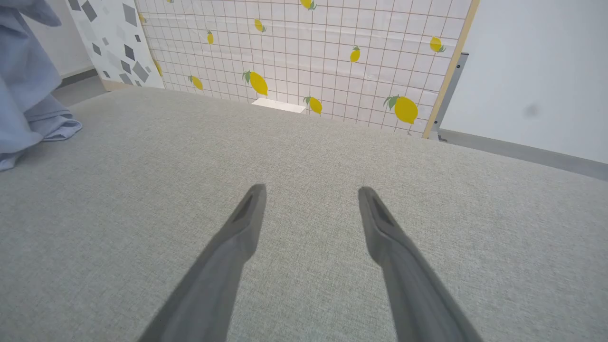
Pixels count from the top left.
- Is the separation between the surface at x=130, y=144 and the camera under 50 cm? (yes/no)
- yes
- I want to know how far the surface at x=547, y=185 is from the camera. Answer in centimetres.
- about 28.4 cm
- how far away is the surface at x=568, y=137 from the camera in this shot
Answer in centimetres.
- about 83.4 cm
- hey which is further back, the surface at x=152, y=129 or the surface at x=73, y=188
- the surface at x=152, y=129
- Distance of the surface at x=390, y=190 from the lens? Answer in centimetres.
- about 25.9 cm
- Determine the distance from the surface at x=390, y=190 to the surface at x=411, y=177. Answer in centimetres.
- about 4.0 cm
